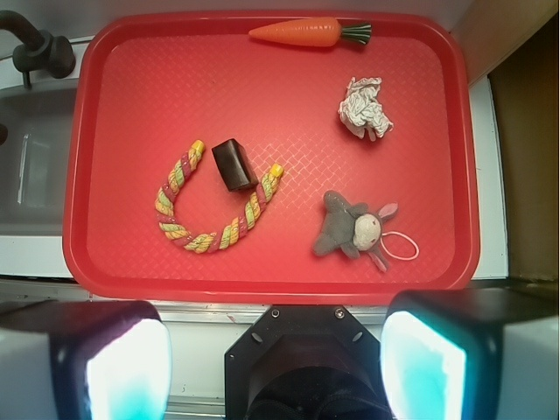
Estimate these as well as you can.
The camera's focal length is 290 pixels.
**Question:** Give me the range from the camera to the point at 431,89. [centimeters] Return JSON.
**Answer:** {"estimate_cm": 29.5}

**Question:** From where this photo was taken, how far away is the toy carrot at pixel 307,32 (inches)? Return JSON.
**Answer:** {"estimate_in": 11.3}

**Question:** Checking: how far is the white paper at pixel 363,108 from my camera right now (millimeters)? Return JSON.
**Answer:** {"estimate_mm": 261}

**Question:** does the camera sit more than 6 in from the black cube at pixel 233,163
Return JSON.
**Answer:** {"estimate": true}

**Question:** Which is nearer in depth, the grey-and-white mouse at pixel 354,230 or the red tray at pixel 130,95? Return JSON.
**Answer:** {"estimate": "grey-and-white mouse"}

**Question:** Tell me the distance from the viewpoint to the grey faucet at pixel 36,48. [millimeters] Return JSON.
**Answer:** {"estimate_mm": 270}

